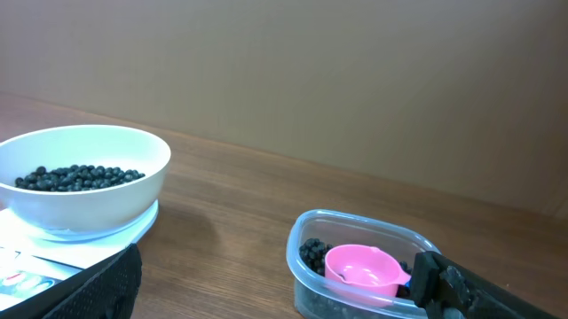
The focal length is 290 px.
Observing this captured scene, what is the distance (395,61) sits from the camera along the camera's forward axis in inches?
20.90

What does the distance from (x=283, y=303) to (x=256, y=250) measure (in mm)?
81

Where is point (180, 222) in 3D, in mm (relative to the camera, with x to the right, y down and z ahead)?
(-135, 86, 386)

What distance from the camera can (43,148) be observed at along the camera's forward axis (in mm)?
337

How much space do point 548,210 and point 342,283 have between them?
2.001 ft

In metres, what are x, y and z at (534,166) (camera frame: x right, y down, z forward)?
(0.501, 0.014, 0.562)

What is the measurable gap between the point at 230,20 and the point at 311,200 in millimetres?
374

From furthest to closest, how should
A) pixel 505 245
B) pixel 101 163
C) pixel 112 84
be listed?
1. pixel 112 84
2. pixel 505 245
3. pixel 101 163

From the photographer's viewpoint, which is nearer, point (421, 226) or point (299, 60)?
point (421, 226)

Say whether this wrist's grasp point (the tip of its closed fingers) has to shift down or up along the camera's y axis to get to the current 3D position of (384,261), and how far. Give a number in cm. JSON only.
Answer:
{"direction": "down", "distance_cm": 7.3}

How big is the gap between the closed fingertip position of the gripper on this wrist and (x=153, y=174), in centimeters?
23.5

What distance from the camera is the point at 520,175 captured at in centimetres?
57.4

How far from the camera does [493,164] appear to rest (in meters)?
0.575

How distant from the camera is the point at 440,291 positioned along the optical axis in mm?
83

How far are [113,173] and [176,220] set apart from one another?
3.94 inches

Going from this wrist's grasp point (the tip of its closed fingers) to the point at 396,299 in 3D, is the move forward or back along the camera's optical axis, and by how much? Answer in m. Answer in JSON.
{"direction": "forward", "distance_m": 0.140}

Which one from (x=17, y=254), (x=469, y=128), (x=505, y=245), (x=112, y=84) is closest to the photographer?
(x=17, y=254)

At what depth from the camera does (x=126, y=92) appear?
64.9 centimetres

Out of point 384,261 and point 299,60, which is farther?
point 299,60

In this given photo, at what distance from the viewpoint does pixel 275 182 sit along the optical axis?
0.525 meters

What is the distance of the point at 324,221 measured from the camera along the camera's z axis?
334mm

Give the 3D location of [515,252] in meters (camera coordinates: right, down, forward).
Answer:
(0.375, 0.150, 0.456)

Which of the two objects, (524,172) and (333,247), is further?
(524,172)

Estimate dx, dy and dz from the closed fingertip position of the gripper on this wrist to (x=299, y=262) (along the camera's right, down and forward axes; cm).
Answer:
(1.7, 5.9, 16.5)

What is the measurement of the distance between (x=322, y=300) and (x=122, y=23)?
63.9 cm

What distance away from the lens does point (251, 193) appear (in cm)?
48.1

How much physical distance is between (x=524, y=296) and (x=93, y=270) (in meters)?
0.496
